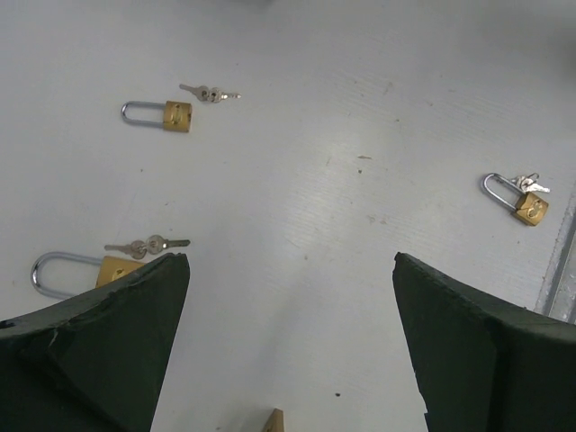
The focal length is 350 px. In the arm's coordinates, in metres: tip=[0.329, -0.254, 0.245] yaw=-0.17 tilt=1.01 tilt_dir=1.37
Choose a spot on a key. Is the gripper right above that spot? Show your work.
Key: pixel (157, 243)
Where the gripper would land: (283, 265)
Offset right in the image ≈ -0.132 m
Offset up in the image ≈ 0.022 m
Image right, in the arm's axes = (cos(yaw), sin(yaw)) = (cos(-0.17), sin(-0.17)) = (0.986, -0.169)
Image up, in the arm's axes = (-sin(yaw), cos(yaw)) = (0.169, 0.986)
Move = offset right × image right + offset up × image up = -0.132 × (0.986, -0.169) + 0.022 × (0.169, 0.986) = (-0.126, 0.044) m
Goal = tip + move = (0.329, -0.254) + (-0.126, 0.044) = (0.203, -0.210) m
Distance to move = √((-0.126)² + 0.044²) = 0.133 m
Lined up (within 0.02 m)? 0.133 ≥ 0.02, so no
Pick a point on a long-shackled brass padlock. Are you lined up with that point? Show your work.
Long-shackled brass padlock: pixel (531, 207)
Where the gripper would land: (283, 265)
Offset right in the image ≈ 0.266 m
Offset up in the image ≈ 0.062 m
Image right, in the arm's axes = (cos(yaw), sin(yaw)) = (cos(-0.17), sin(-0.17)) = (0.986, -0.169)
Image up, in the arm's axes = (-sin(yaw), cos(yaw)) = (0.169, 0.986)
Move = offset right × image right + offset up × image up = 0.266 × (0.986, -0.169) + 0.062 × (0.169, 0.986) = (0.273, 0.016) m
Goal = tip + move = (0.329, -0.254) + (0.273, 0.016) = (0.602, -0.238) m
Distance to move = √(0.273² + 0.016²) = 0.273 m
Lined up (within 0.02 m)? 0.273 ≥ 0.02, so no
